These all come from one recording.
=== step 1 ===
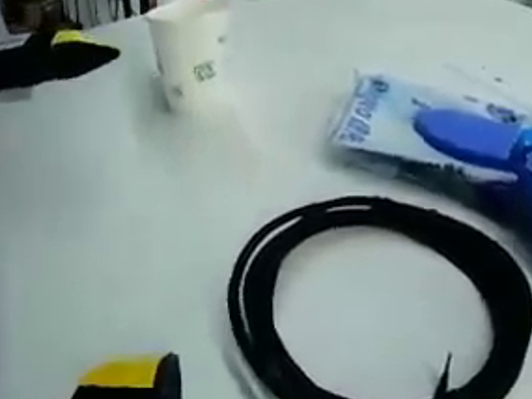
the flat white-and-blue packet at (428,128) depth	10.1 in
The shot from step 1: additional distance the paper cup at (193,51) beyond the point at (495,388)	6.4 in
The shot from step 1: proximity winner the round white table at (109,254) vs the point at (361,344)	the point at (361,344)
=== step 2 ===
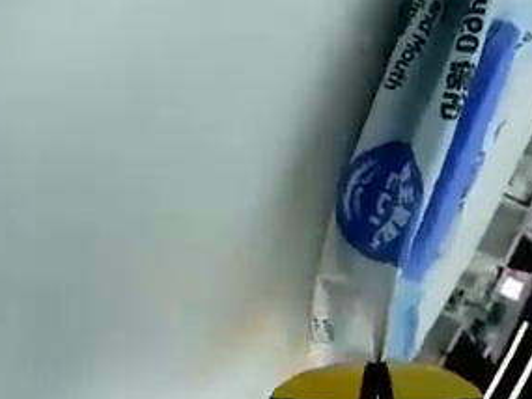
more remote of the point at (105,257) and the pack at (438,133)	the pack at (438,133)
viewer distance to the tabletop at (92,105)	2.3 in
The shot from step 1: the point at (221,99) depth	13.0 in
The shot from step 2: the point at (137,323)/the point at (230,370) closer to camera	the point at (137,323)
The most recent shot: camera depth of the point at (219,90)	3.0 in
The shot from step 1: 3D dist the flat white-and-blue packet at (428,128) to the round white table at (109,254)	8.7 in
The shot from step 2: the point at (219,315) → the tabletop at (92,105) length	3.0 in
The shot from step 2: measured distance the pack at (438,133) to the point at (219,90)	2.2 in
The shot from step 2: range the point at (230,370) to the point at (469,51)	5.0 in
